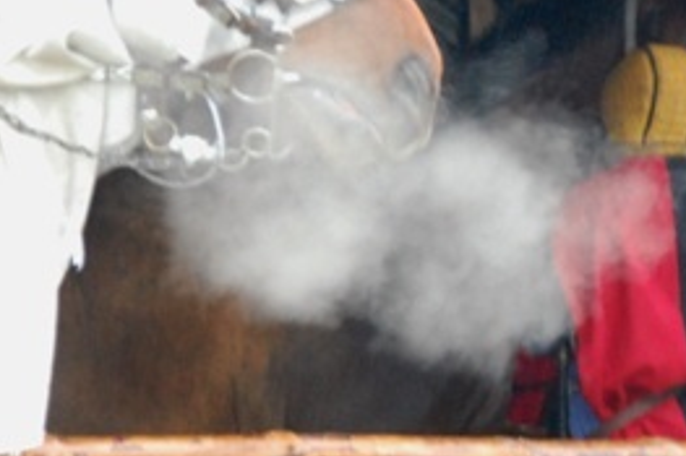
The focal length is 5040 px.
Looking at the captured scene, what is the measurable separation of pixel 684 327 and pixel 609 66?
0.94 meters

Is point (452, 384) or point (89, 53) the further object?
point (452, 384)

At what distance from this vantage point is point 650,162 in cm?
1154

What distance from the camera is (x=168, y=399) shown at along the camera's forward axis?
1091 centimetres

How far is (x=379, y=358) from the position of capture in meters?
11.4

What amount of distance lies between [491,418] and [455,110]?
2.44ft

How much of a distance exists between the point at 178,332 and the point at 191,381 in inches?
5.5

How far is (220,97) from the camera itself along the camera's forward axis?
7.57 m

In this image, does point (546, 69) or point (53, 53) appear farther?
point (546, 69)

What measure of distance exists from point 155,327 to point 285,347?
47cm

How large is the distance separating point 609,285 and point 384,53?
12.3 ft

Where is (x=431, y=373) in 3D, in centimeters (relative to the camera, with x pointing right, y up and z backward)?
(20, -33, -1154)

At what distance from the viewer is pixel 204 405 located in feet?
36.1

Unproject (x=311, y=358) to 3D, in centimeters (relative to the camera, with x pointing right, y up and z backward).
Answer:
(-7, -29, -1127)

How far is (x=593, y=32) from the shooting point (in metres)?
12.1

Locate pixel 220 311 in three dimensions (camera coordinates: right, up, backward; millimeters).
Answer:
(-266, -181, -10948)

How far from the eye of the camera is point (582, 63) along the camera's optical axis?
39.5 feet

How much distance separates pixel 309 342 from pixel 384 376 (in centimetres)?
26

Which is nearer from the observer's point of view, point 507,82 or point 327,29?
point 327,29

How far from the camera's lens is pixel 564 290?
11559 millimetres

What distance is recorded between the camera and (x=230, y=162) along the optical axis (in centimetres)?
775
